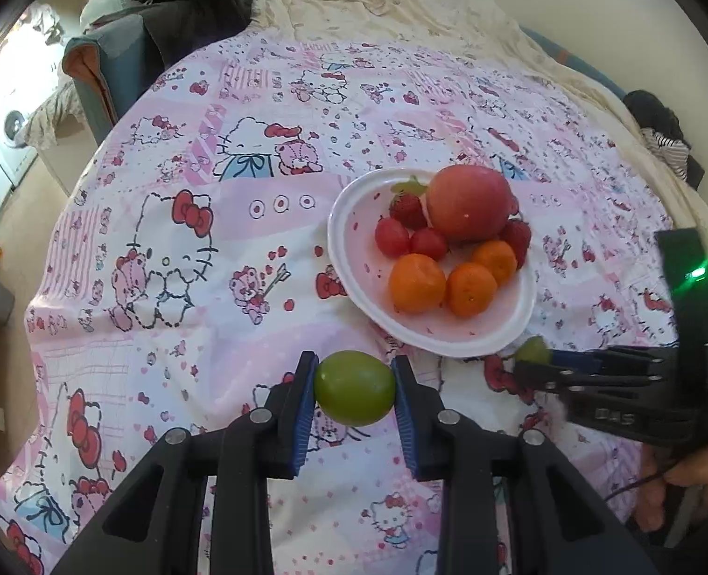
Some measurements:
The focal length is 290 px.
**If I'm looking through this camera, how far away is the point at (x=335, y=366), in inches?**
4.2 inches.

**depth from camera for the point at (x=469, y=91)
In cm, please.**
43.1 centimetres.

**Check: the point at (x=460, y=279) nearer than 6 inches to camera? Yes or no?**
No.

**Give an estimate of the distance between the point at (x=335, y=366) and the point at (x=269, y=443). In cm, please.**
4.2 centimetres.

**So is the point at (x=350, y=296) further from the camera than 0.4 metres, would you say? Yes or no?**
No.

